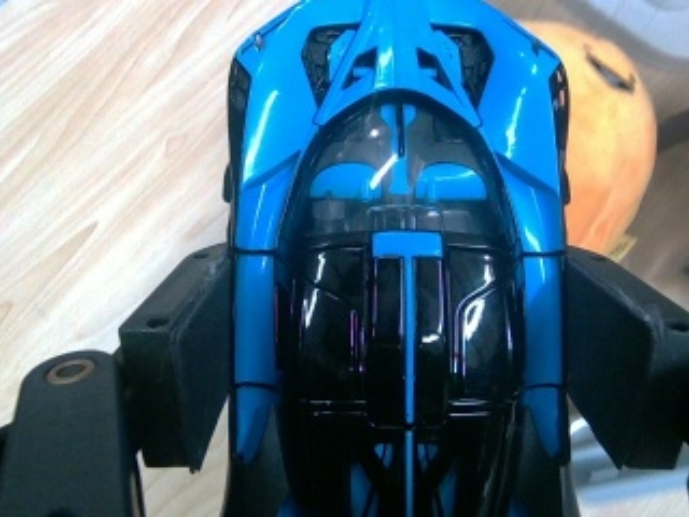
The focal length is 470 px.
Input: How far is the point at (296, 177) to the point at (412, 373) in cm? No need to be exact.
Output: 4 cm
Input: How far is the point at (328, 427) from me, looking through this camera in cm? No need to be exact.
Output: 7 cm
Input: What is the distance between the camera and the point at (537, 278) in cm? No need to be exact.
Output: 8 cm
